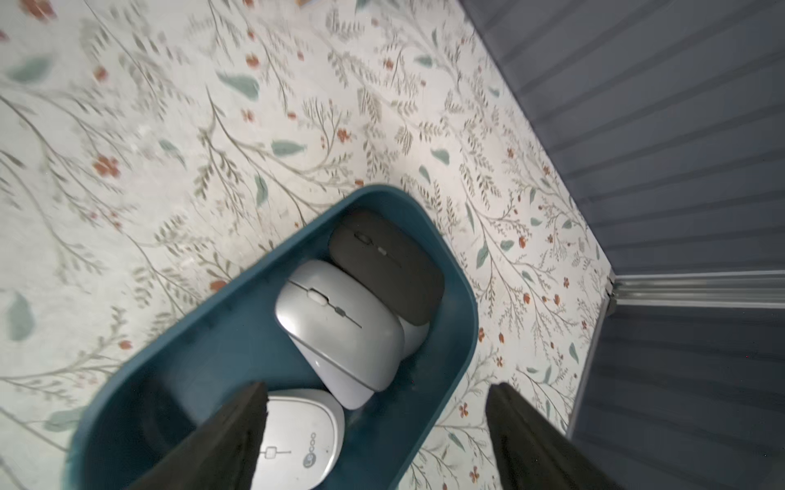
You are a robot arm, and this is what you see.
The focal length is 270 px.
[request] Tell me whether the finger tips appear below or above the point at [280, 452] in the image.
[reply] above
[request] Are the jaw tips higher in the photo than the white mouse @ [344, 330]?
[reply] no
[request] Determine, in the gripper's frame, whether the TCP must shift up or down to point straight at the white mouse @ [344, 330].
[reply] down
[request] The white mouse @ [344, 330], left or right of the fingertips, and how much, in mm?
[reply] left: 26
